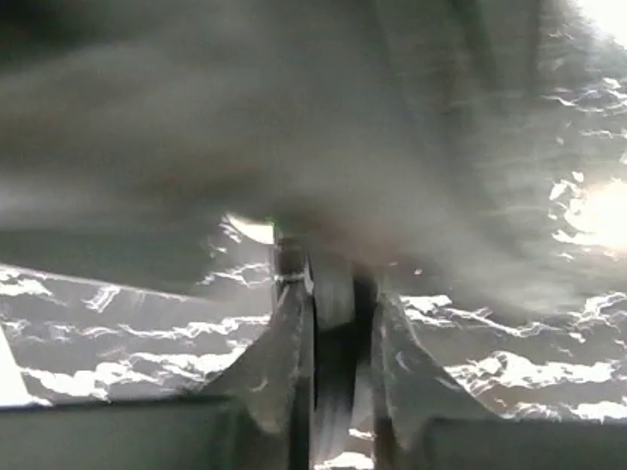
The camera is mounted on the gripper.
Which is the more faraway one, pixel (x=602, y=196) or pixel (x=549, y=390)? Return JSON. Answer: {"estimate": "pixel (x=549, y=390)"}
How much distance separates the camera from pixel (x=600, y=39) in inches? Return JSON. Answer: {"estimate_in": 14.0}
Give me the difference in range between pixel (x=578, y=374) and pixel (x=267, y=378), the first being farther. In inches, please. Return JSON. Answer: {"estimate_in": 13.4}
Let me know the depth of pixel (x=618, y=21). In inches, please. Return JSON. Answer: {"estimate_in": 13.7}
Say the depth of pixel (x=65, y=332). In inches, please. Return JSON. Answer: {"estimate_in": 25.6}
Measure pixel (x=549, y=390) to pixel (x=618, y=21), straight line. In inches, please. Return JSON. Answer: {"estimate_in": 10.8}
